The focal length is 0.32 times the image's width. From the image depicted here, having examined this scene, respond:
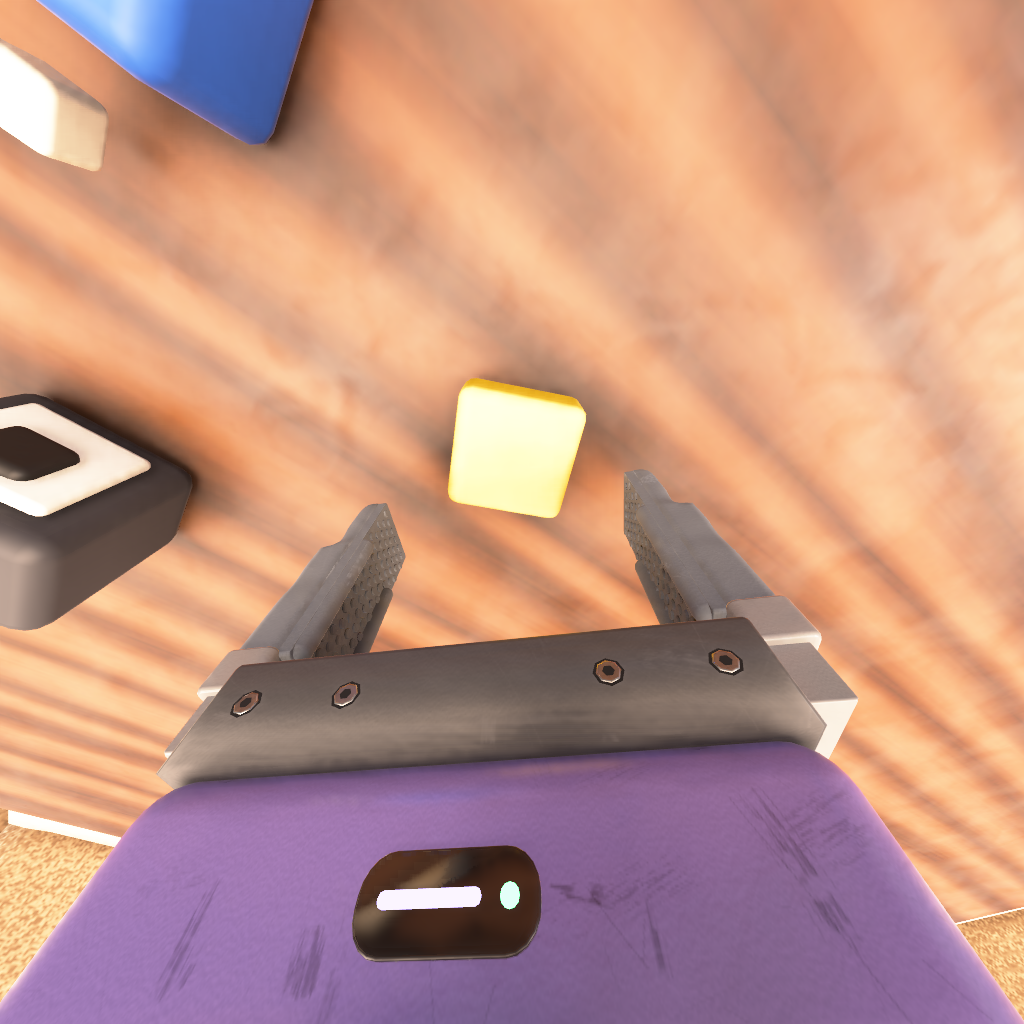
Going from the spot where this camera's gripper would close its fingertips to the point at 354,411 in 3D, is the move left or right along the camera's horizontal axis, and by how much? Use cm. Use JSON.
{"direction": "left", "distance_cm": 6.8}

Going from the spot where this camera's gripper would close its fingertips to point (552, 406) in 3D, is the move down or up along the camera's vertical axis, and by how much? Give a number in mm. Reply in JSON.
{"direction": "up", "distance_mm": 42}

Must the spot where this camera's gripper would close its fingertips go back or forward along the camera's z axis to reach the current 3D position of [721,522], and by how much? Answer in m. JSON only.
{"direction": "forward", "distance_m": 0.035}

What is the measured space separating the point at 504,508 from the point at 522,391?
1.90 inches

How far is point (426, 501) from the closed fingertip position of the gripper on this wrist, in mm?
52

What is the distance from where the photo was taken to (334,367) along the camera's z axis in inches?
6.06

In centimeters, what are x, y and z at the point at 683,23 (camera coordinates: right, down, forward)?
(5.0, -14.2, 10.7)

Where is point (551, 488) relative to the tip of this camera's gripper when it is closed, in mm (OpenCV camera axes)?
(18, -12, -1)

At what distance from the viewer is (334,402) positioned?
0.528 feet

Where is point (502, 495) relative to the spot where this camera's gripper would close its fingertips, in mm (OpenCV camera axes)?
(-2, -9, 1)

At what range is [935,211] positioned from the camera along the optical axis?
127 mm

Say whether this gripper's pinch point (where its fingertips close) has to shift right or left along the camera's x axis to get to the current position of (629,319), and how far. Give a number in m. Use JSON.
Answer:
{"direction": "right", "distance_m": 0.048}

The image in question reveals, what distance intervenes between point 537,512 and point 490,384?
5.6 cm

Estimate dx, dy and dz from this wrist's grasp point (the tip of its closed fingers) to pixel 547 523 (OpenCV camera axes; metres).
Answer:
(0.020, 0.004, 0.036)

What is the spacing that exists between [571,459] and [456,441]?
46mm

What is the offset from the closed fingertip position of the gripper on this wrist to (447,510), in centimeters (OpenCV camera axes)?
(-3.1, -0.3, 3.3)

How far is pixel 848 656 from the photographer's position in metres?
0.236

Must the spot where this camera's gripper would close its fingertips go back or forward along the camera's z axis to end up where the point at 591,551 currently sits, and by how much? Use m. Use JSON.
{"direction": "forward", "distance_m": 0.045}

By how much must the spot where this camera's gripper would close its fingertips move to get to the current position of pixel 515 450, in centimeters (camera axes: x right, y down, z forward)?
(0.3, -2.6, -0.9)

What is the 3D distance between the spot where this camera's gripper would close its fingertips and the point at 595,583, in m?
0.084
